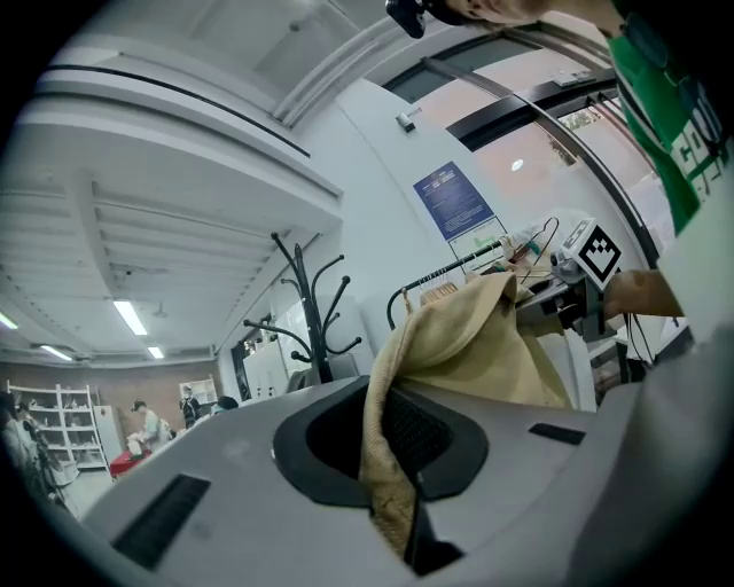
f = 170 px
Say the depth of point 325,169. -> 61.5 inches
Give an estimate of the distance between point 325,169 and the cloth at 459,343. -> 80.7 inches
Tell which is farther away: the cloth at 459,343 or point 226,307. -> Point 226,307
What distance separates point 252,384 from the camera? -> 51.6 inches
